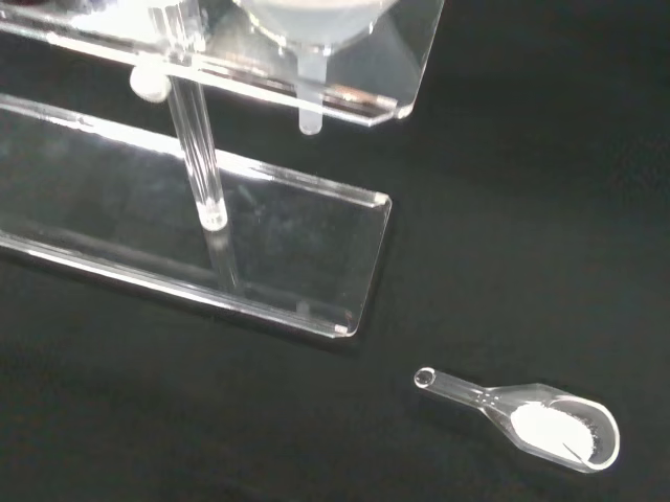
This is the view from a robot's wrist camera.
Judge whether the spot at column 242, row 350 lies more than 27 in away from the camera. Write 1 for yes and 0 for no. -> 0
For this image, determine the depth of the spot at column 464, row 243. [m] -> 0.388 m
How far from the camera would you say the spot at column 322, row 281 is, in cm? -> 36.9 cm
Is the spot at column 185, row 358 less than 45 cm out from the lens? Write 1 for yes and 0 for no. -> 1
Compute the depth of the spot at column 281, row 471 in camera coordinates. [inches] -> 12.7 in
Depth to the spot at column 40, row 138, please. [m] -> 0.404 m
